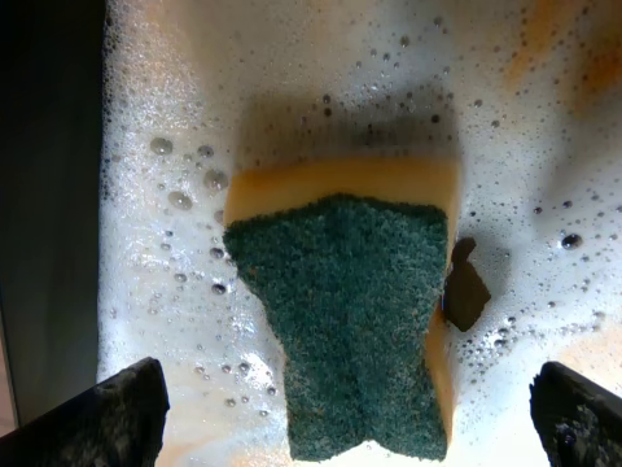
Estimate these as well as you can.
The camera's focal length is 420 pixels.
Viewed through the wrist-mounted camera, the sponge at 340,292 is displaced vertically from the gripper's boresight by 2.0 centimetres up.
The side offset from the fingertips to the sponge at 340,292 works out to 0.1 centimetres to the left.
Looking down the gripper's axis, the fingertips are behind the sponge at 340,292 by 0.7 centimetres.
